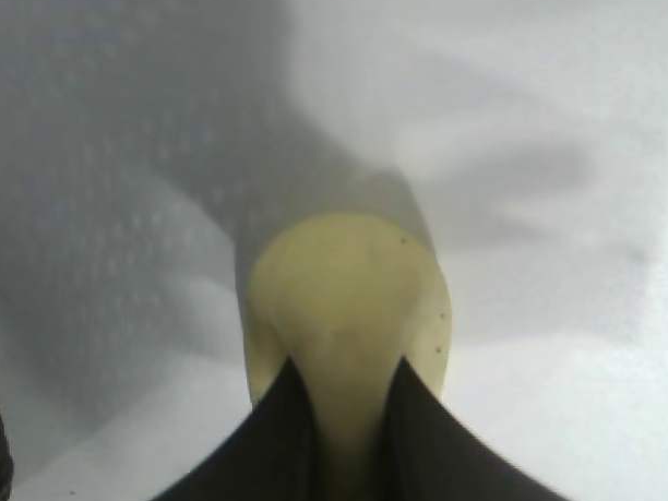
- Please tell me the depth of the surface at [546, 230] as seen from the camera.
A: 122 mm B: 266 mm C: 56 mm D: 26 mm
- A: 122 mm
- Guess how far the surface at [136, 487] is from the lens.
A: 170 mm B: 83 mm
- A: 170 mm
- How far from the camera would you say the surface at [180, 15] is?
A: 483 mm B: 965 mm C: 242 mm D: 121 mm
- D: 121 mm
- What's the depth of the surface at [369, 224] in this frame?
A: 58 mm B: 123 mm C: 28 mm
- B: 123 mm
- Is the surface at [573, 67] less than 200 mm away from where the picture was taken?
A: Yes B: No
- A: Yes
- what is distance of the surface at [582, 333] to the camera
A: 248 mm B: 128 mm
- B: 128 mm
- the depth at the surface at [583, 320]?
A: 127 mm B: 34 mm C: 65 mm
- A: 127 mm
